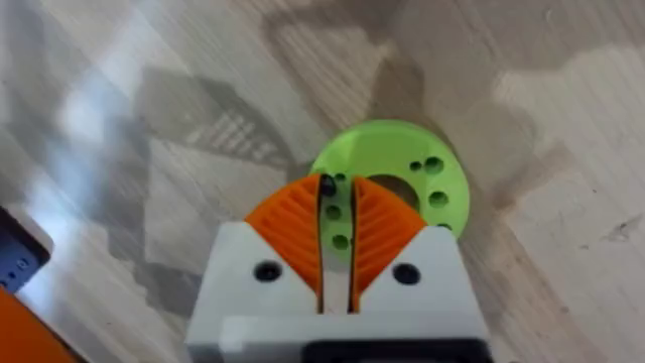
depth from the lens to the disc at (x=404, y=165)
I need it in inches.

The depth is 7.7 in.

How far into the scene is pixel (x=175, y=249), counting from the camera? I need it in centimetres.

Looks like 26.6 cm.

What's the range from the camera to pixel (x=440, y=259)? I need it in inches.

Approximately 4.6 in.

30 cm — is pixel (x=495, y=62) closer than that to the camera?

Yes.

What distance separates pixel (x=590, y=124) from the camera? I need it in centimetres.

Looks like 18.4 cm.

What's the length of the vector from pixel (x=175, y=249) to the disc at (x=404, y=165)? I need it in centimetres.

17.6 cm

